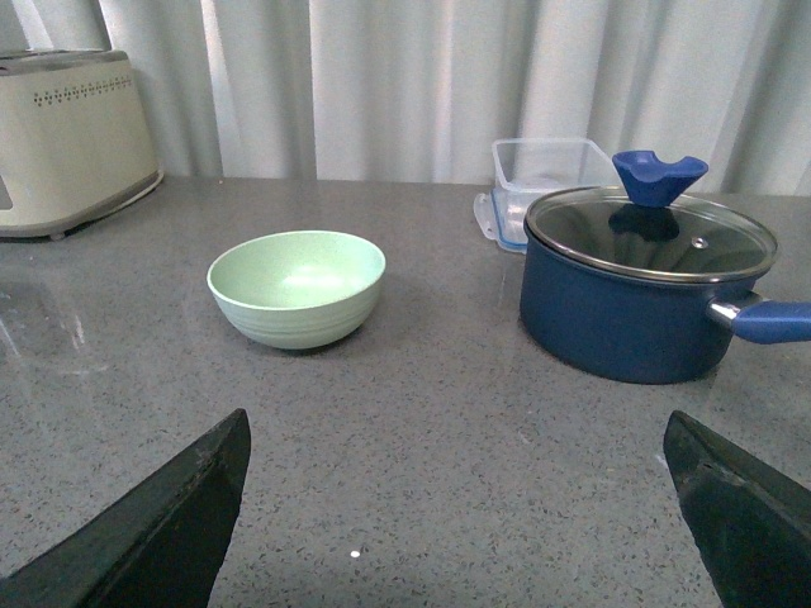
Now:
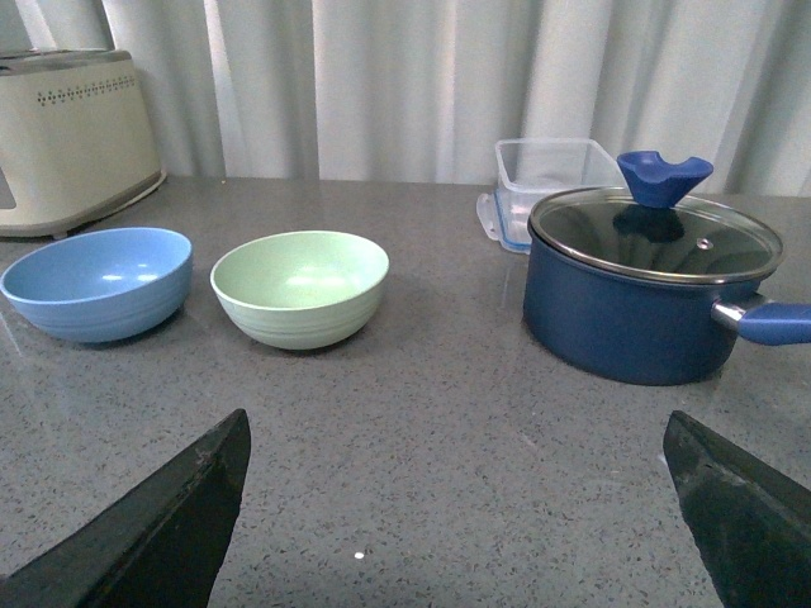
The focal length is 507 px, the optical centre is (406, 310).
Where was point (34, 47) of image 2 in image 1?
[31, 47]
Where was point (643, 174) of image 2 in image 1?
[638, 173]
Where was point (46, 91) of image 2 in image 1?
[42, 92]
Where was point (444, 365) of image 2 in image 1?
[440, 364]
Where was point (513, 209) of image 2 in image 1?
[510, 209]
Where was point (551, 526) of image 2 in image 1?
[547, 524]
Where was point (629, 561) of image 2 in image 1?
[624, 559]
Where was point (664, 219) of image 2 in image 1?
[660, 218]
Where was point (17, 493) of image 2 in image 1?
[13, 493]
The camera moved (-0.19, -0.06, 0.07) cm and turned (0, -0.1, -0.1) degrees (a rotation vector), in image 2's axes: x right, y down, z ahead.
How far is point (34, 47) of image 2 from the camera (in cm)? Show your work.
Match in image 1: (31, 47)
Lens distortion: small
With the camera's turn undone = (31, 47) rotated by (0, 0.1, 0.1) degrees = (33, 47)
Shift in x = 33 - 34 = -1 px, too small to triangulate
Estimated depth ~ 72.3 cm
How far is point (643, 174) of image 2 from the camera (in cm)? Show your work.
Match in image 1: (638, 173)
Lens distortion: small
With the camera's turn undone = (638, 173) rotated by (0, 0.1, 0.1) degrees = (639, 173)
Shift in x = 639 - 643 = -4 px, too small to triangulate
Estimated depth ~ 34.7 cm
